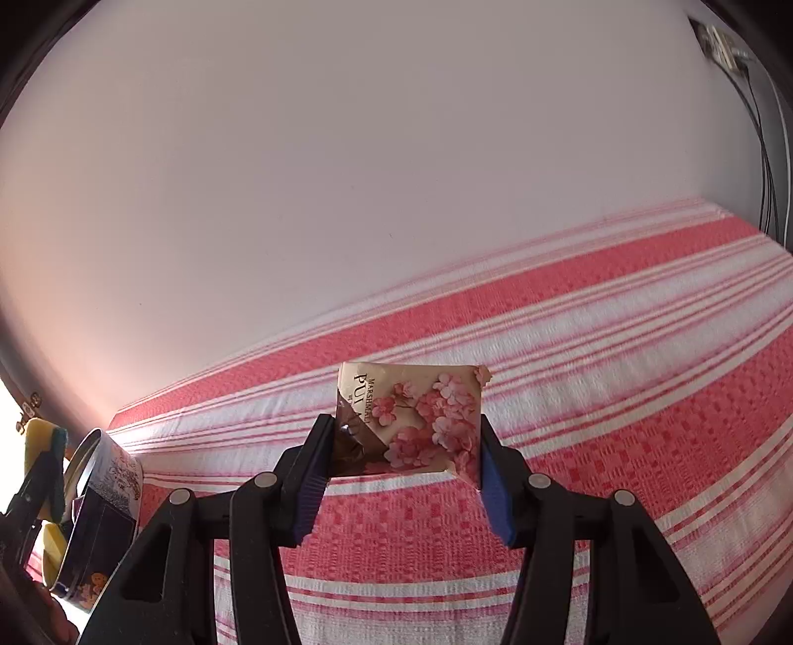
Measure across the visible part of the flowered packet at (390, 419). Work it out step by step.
Actual size ≈ 5.1 cm
Edge pixels: (336, 415), (479, 427)
Size in the image = √((479 - 336)² + (427 - 415)²) = 144 px
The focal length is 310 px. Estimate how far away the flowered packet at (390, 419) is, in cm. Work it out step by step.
Depth = focal length · actual size / size in the image = 310 · 5.1 / 144 = 11.0 cm
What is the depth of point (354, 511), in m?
0.14
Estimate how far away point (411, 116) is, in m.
0.21
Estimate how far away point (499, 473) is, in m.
0.08
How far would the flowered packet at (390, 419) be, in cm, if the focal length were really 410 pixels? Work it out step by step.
Depth = focal length · actual size / size in the image = 410 · 5.1 / 144 = 14.5 cm
